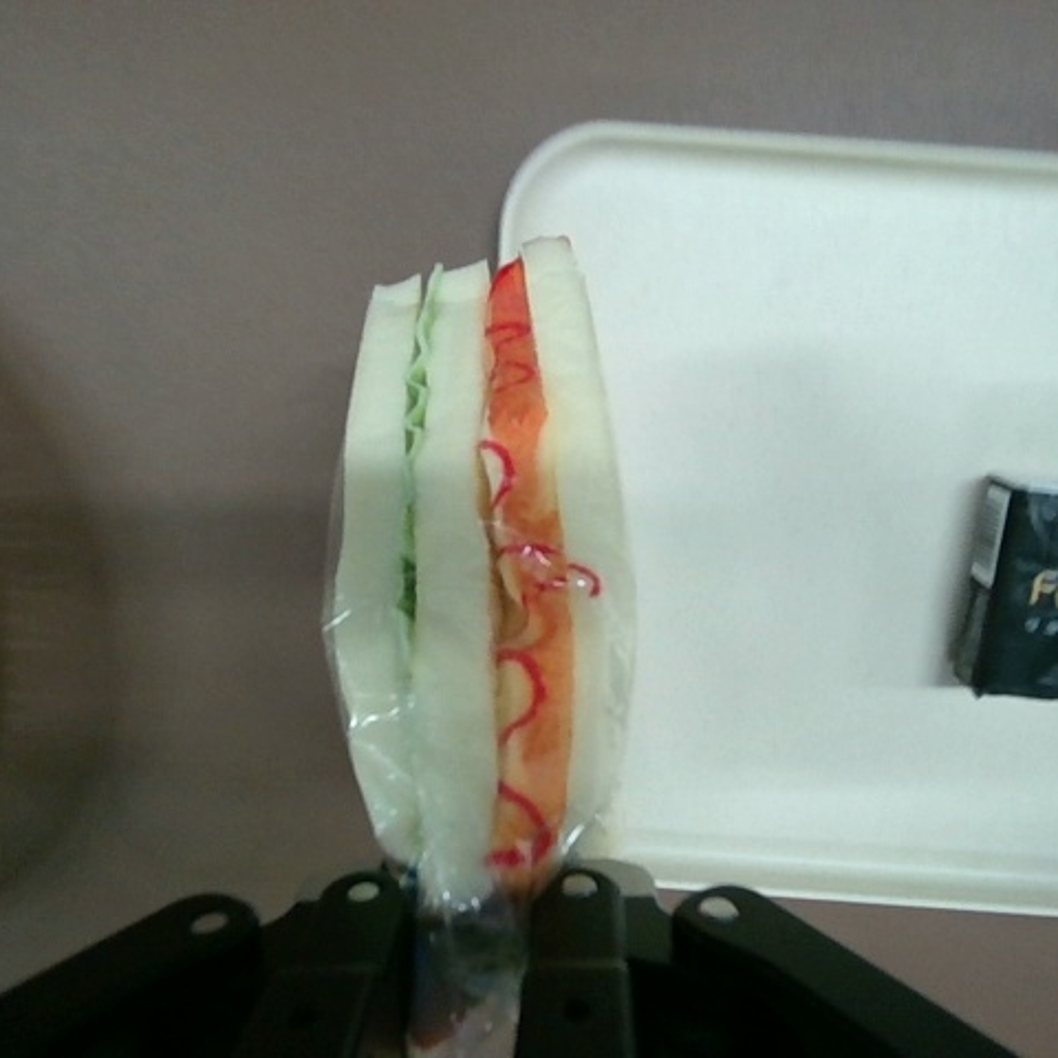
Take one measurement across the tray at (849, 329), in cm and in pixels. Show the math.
Actual span ≈ 27.2 cm
Opposite edges: (876, 900), (930, 146)
Span in the image = √((930 - 876)² + (900 - 146)²) = 756 px
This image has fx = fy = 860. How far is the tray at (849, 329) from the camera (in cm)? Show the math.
Depth = focal length · actual span / span in the image = 860 · 27.2 / 756 = 30.9 cm
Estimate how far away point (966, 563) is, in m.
0.302
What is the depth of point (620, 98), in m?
0.274
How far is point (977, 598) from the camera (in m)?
0.291
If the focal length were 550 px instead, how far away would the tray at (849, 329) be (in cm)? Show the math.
Depth = focal length · actual span / span in the image = 550 · 27.2 / 756 = 19.8 cm
